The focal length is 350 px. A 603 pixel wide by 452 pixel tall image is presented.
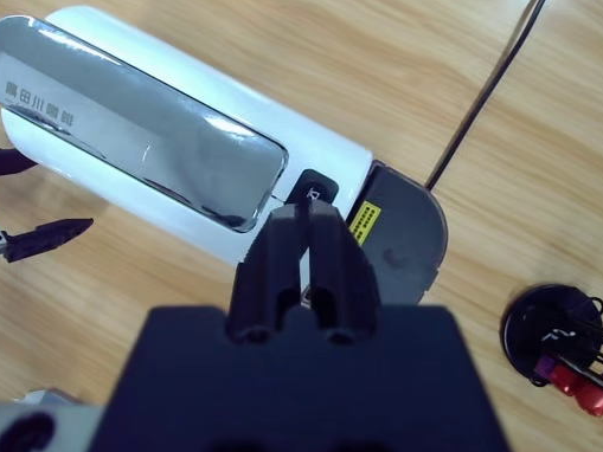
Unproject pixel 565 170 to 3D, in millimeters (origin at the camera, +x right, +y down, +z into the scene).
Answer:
(290, -60, 385)

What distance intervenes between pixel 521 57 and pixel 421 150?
0.147 m

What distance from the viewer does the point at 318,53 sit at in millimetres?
385

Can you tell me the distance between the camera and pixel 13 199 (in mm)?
402

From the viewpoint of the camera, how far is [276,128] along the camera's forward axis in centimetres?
18.1

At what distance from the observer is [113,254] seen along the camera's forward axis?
0.402 m

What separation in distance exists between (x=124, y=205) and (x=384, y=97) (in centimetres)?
29.8

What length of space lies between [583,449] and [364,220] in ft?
1.395

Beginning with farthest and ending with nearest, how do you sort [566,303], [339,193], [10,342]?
1. [10,342]
2. [566,303]
3. [339,193]

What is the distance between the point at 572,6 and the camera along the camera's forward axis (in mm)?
376

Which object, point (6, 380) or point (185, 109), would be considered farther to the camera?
point (6, 380)

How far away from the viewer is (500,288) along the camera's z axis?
394 millimetres

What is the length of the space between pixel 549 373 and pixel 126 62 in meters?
0.446

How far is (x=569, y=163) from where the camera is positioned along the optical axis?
38.5 centimetres

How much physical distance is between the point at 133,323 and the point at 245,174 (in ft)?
1.034

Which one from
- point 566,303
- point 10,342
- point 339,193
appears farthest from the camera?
point 10,342

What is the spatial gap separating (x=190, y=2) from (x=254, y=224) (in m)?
0.338

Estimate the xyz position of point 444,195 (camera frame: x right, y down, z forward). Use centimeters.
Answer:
(15.8, -3.3, 39.0)

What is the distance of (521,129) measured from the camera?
384 mm

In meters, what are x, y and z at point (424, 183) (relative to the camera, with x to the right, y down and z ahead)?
(0.136, -0.047, 0.390)

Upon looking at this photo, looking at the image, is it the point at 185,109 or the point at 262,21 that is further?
the point at 262,21

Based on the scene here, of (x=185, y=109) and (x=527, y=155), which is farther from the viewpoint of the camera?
(x=527, y=155)

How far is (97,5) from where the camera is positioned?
1.274 feet
